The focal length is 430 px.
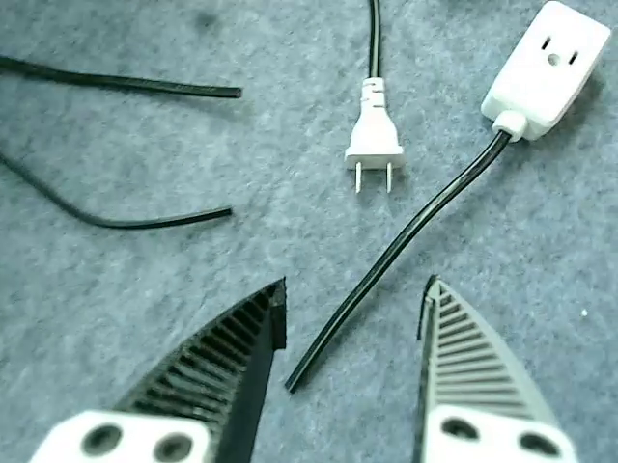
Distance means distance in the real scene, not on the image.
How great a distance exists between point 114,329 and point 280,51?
14.4 centimetres

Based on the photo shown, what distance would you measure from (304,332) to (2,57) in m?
0.20

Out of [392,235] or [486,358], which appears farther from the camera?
[392,235]

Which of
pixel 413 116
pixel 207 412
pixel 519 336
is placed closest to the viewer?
pixel 207 412

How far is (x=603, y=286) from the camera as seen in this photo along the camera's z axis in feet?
0.56

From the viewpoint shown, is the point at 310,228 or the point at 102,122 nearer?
the point at 310,228

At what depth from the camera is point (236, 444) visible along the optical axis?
0.09 meters

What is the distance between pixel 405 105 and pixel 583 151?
2.98 inches

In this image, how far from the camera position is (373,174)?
0.19m

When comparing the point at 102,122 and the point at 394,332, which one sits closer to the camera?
the point at 394,332

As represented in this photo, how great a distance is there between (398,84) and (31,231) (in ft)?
0.58

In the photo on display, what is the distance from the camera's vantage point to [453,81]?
7.58 inches

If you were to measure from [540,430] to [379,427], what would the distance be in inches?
4.00

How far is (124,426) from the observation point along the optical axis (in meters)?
0.07

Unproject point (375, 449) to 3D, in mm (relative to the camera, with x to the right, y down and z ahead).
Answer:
(25, 82, 165)

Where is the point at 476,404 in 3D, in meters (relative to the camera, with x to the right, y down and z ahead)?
(0.031, 0.032, 0.082)

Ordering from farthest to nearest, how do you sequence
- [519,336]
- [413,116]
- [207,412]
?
[413,116], [519,336], [207,412]

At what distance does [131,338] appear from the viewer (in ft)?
0.60

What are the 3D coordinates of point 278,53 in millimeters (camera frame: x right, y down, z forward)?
(-14, -84, 204)

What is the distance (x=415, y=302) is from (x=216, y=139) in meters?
0.11

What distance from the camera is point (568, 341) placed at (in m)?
0.17

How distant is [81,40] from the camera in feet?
0.71

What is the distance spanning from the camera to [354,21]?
203 millimetres
